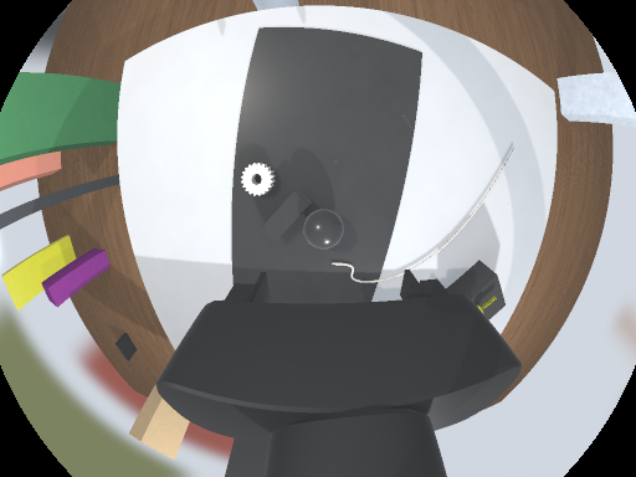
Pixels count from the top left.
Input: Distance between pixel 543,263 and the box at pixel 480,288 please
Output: 2.313 m
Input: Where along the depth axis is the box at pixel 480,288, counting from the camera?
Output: 0.261 m
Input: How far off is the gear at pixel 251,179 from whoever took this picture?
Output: 0.251 m
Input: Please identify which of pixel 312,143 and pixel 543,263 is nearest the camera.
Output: Pixel 312,143
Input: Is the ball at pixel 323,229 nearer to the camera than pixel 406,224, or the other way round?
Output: The ball at pixel 323,229
